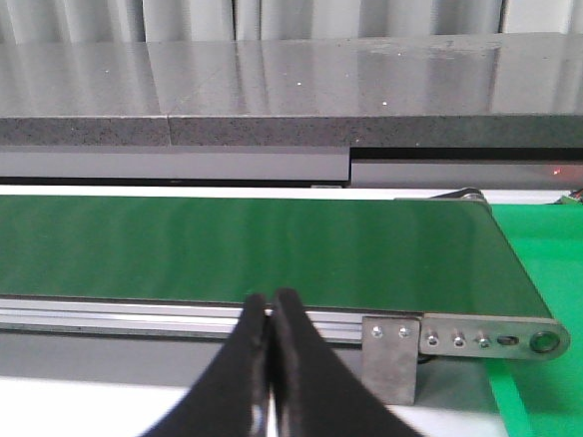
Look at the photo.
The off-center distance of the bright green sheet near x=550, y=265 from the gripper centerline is 248 mm right.
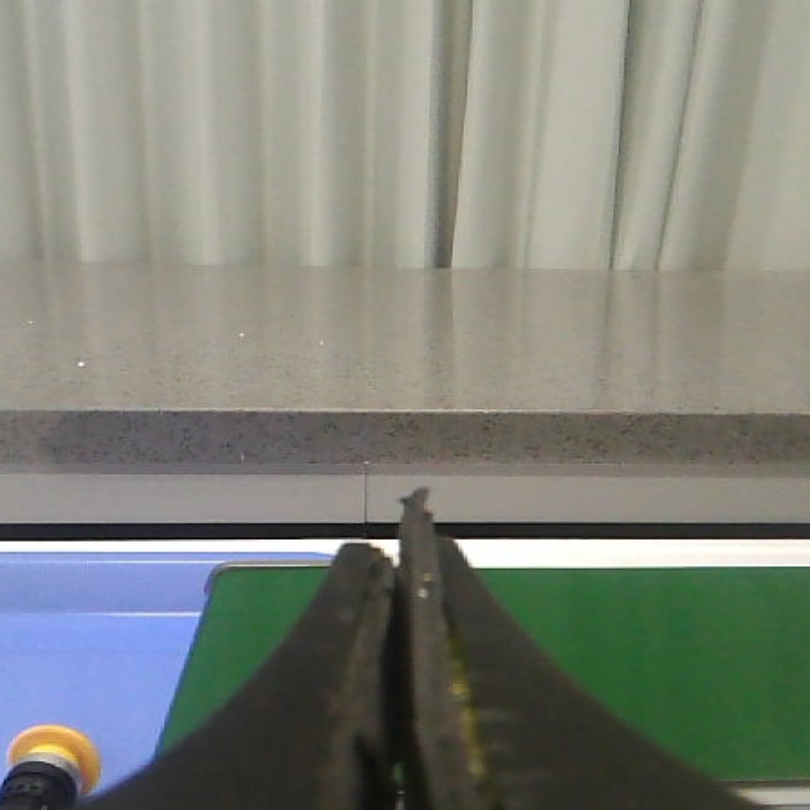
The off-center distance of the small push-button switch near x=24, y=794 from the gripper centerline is 136 mm left.
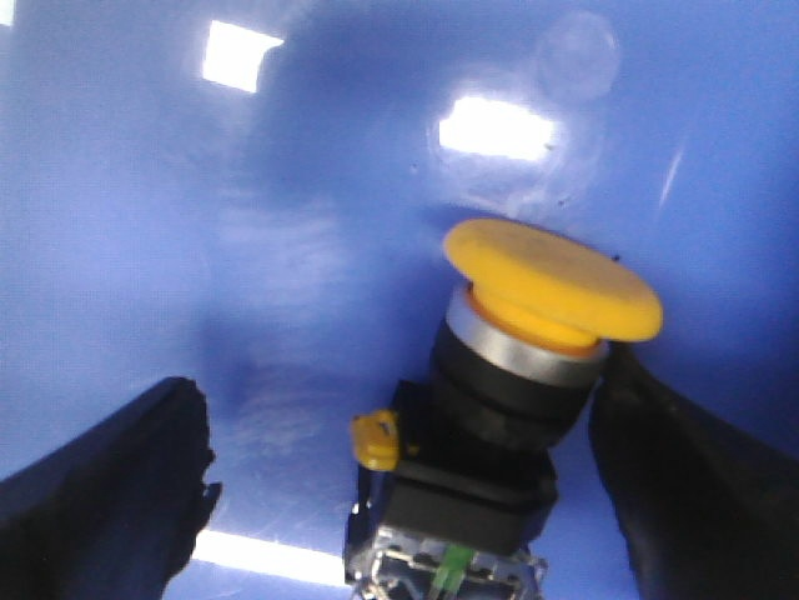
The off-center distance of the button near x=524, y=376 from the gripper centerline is 21 mm right.
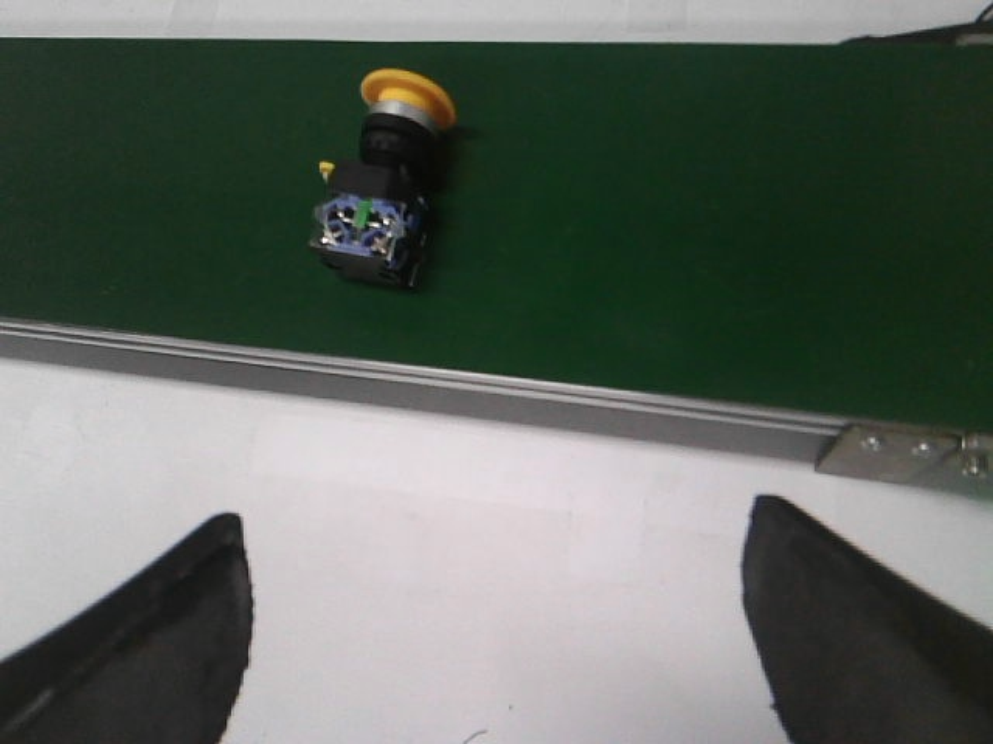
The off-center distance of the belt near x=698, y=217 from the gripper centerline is 74 mm right.
